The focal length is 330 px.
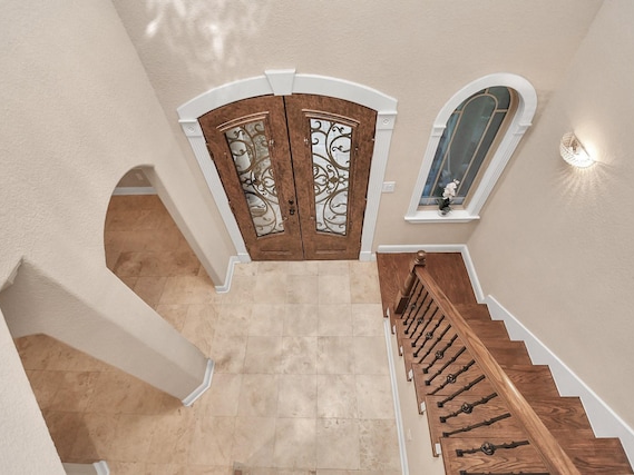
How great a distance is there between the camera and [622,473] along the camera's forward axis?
86.2 inches

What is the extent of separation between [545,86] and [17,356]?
12.6 feet

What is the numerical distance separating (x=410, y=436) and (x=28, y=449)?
2.77 meters

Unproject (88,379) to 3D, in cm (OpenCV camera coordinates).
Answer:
(-261, 163, 371)

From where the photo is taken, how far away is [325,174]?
3.51 metres

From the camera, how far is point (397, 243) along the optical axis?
14.7ft

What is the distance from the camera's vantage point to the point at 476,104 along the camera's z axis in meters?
3.04

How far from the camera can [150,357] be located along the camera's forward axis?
266 cm

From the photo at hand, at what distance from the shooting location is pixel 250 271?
454 centimetres

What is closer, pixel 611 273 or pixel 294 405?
pixel 611 273

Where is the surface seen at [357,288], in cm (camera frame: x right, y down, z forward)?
(52, 67, 434)

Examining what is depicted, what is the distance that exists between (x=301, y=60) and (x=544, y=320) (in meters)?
3.05

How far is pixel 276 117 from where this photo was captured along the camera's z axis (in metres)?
2.99

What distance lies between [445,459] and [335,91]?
2.81 metres

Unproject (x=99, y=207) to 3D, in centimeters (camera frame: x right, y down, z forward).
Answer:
(-139, -19, 207)

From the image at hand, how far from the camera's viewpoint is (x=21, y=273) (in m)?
1.59

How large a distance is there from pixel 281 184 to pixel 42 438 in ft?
8.99

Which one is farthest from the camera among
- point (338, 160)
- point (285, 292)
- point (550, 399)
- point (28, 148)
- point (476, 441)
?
point (285, 292)

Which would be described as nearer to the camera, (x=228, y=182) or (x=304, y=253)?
(x=228, y=182)

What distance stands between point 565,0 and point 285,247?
3.48m

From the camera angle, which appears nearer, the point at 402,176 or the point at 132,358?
the point at 132,358

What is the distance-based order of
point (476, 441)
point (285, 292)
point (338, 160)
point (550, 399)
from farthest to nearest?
1. point (285, 292)
2. point (338, 160)
3. point (550, 399)
4. point (476, 441)

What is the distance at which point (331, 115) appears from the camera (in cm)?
297
